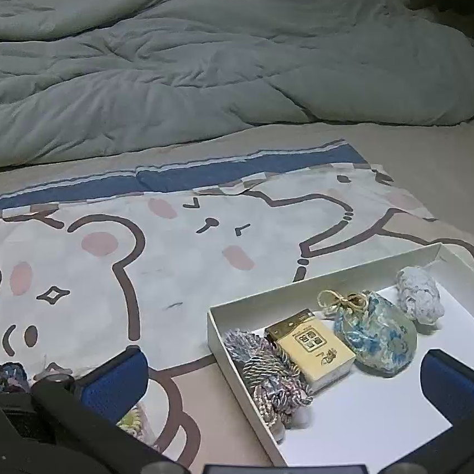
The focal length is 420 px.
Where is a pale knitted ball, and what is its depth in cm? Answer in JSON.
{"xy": [418, 295], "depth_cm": 43.1}
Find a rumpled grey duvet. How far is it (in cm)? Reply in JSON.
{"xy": [153, 74], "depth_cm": 70.1}
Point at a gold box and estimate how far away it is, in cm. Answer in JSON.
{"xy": [319, 348], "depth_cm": 37.5}
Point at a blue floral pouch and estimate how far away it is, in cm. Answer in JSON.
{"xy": [377, 334], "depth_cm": 39.4}
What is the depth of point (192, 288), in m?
0.442
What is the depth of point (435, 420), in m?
0.357
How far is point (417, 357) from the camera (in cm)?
41.4
